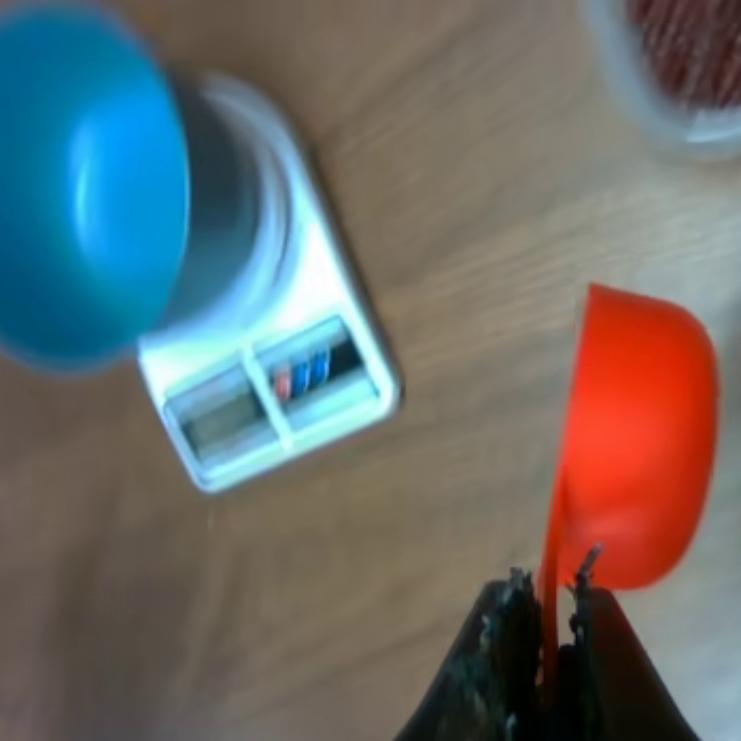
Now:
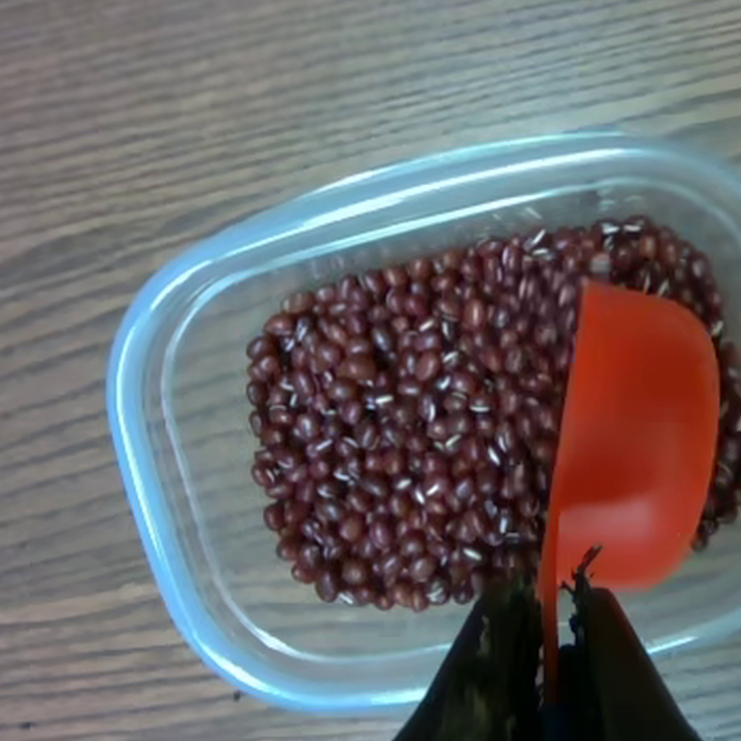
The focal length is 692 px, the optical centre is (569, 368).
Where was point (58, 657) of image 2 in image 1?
[510, 279]
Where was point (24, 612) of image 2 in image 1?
[486, 253]
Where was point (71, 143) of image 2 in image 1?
out of view
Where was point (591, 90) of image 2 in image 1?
out of view
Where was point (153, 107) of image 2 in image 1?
out of view
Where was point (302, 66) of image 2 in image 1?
out of view
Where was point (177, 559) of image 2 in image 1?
[626, 66]
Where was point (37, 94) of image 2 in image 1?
out of view
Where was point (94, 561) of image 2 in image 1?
[526, 208]
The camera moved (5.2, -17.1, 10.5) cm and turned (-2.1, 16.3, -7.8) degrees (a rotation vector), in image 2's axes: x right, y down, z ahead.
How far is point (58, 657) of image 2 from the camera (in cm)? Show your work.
Same point in image 1: (510, 279)
Lens distortion: small
Without the rotation = (510, 279) rotated by (2.1, -16.3, 7.8) degrees = (316, 224)
Disparity in y = 224 - 657 = -433 px
Pixels from centre = 224 - 368 = -144 px
Depth = (focal length * move down - pixels from centre * move ahead) / disparity = (692 * (-17.1) - (-144) * 10.5) / (-433) = (-11833.2 - (-1512)) / (-433) = -10321.2 / (-433) = 23.8 cm
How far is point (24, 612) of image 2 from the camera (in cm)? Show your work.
Same point in image 1: (486, 253)
Lens distortion: too large to triangulate
Depth by eye: about 23.5 cm
